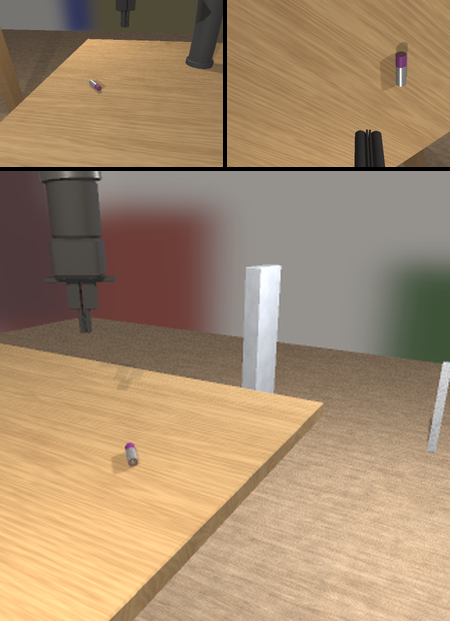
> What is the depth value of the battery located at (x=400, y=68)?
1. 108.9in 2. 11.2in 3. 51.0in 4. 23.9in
2
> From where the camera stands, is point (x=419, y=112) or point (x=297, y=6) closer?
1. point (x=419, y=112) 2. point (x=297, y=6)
2
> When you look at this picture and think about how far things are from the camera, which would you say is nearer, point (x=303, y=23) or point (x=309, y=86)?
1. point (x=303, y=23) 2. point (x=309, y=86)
1
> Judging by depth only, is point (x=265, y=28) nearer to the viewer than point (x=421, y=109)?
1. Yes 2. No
1
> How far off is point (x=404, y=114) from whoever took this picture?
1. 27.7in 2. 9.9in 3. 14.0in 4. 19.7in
3
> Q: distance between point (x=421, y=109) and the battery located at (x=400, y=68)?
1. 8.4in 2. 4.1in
2
